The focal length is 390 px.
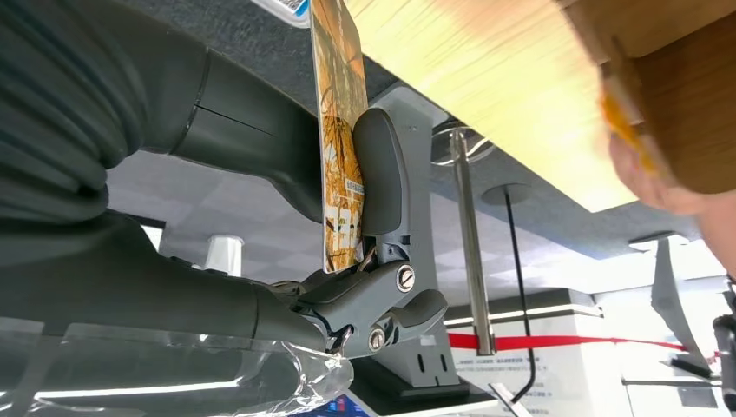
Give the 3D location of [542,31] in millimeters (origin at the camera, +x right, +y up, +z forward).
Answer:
(101, 102, 224)

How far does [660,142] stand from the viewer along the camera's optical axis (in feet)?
0.485

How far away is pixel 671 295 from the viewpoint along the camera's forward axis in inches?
96.93

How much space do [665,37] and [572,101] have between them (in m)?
0.133

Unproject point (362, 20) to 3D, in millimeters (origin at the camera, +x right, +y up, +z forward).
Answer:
(-4, 106, 220)

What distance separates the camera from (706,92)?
0.142 meters

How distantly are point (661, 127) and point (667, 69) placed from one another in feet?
0.082

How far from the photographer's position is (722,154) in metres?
0.133

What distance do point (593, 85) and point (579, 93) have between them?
1.0 cm

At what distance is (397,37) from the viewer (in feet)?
0.756

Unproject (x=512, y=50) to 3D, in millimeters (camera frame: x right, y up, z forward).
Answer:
(89, 96, 238)

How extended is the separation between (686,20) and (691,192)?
6.7cm

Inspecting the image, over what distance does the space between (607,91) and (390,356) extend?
3.477ft

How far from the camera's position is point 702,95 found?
0.469 feet

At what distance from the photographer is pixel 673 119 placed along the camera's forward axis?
14.8 centimetres

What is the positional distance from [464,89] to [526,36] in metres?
0.054

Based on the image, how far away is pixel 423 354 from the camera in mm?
1080

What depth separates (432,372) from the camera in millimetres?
1069
